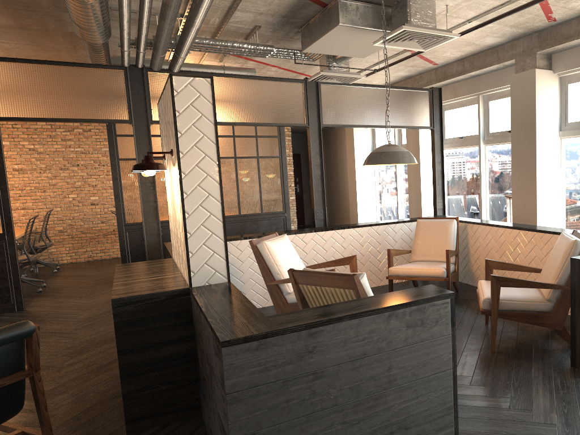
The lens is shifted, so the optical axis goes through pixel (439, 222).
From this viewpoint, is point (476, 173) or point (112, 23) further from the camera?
point (476, 173)

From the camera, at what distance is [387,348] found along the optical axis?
2375 millimetres

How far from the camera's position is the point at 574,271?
3.41 m

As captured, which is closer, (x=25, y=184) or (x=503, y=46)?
(x=503, y=46)

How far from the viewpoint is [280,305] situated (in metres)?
4.39

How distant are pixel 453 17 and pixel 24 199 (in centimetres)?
841

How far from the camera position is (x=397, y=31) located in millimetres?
4142

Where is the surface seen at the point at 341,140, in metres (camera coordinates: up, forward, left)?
(2.07, 11.87, 2.47)

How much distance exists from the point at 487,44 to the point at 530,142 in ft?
4.76

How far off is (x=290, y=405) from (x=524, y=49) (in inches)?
203

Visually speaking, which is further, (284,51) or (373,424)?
(284,51)

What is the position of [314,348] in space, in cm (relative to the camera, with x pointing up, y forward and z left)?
(-58, 216, 57)

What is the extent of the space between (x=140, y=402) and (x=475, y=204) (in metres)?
5.67

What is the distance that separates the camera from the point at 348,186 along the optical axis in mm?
11801

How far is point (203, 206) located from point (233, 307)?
833 millimetres

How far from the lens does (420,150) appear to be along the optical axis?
8157mm

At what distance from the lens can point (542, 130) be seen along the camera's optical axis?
587cm

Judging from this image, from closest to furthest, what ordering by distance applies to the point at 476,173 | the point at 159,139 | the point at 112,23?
the point at 112,23, the point at 159,139, the point at 476,173

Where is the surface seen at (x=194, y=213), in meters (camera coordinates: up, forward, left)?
(0.06, 2.90, 1.51)

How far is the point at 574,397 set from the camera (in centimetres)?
305

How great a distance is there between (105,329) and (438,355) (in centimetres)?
408

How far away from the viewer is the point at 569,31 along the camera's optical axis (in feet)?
17.5

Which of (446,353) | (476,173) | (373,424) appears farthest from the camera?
(476,173)
